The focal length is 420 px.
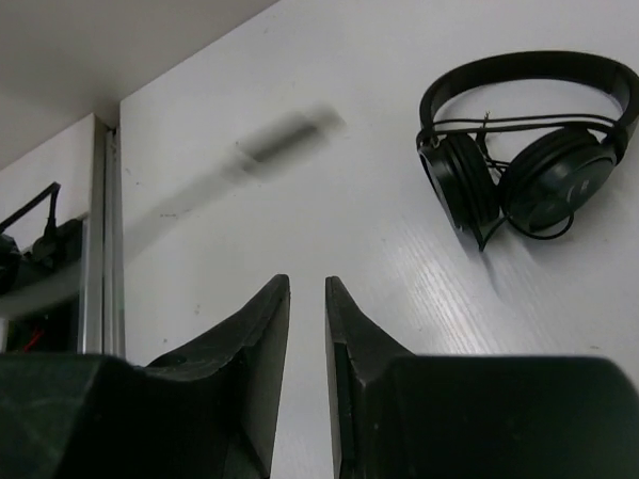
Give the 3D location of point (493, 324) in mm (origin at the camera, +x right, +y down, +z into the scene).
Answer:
(115, 56, 275)

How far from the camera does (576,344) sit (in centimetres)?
25.1

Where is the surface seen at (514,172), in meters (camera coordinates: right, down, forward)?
(0.121, -0.042, 0.257)

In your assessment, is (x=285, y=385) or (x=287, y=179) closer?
(x=285, y=385)

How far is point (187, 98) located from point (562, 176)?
458 mm

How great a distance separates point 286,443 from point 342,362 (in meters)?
0.250

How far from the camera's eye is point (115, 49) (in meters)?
0.552

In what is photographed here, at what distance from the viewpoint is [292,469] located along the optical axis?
0.935 ft

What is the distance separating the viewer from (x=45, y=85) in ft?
1.846

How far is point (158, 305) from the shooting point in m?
0.401

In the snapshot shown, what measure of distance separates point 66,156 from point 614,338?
654 millimetres

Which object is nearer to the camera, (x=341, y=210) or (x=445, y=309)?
(x=445, y=309)

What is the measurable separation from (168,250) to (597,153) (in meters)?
0.375

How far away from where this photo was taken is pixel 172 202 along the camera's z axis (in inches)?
18.15

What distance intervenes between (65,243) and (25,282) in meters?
0.088

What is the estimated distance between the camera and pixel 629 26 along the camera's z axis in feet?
1.092

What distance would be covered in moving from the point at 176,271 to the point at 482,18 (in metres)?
0.388

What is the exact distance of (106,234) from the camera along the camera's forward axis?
49.3 centimetres

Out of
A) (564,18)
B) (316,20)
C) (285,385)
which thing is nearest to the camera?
(285,385)

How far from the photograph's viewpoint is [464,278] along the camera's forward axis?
0.972ft

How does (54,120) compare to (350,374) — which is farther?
(54,120)

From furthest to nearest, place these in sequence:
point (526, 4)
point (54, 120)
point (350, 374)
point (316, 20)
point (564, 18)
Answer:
point (54, 120) → point (316, 20) → point (526, 4) → point (564, 18) → point (350, 374)

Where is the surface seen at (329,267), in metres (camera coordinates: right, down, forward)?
(0.008, 0.023, 0.345)
